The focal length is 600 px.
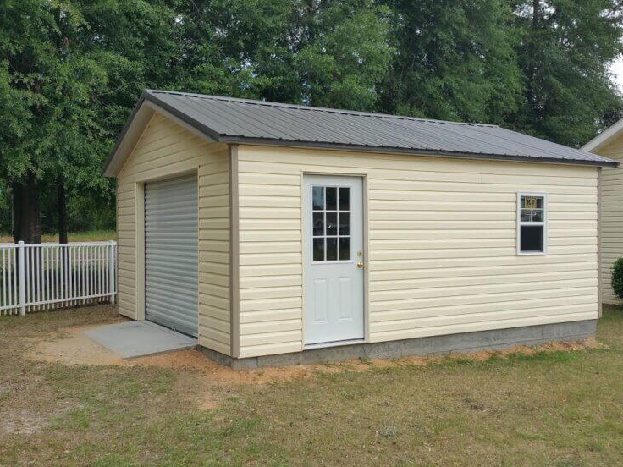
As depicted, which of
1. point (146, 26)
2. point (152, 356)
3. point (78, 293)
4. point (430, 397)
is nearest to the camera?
point (430, 397)

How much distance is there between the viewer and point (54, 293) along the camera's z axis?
11.1m

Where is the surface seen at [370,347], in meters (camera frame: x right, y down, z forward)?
(0.73, 1.41, 7.39)

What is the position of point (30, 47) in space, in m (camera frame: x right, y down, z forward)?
(-5.92, -3.93, 12.92)

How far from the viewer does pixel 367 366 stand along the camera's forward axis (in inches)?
280

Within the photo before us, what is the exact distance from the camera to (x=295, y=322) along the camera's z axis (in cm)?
684

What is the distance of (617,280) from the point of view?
13.0 m

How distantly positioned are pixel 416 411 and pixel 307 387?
120cm

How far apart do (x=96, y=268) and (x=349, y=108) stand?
8903 mm

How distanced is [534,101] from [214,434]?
23.1m

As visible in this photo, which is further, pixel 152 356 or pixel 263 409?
pixel 152 356

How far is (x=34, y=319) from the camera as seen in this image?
1018 centimetres

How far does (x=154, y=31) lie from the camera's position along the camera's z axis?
15800mm

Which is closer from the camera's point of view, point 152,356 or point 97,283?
point 152,356

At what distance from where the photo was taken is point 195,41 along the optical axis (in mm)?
17522

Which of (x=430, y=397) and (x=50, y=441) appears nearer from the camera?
(x=50, y=441)

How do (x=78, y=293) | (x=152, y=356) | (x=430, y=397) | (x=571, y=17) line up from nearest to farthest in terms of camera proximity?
(x=430, y=397)
(x=152, y=356)
(x=78, y=293)
(x=571, y=17)

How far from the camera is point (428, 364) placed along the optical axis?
749 cm

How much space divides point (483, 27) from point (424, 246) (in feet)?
51.2

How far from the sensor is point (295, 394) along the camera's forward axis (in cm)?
594

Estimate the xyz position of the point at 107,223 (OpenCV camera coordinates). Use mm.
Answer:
(-13246, -632, 39464)

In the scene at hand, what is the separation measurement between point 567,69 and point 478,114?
5.97m

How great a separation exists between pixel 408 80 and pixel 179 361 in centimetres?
1603
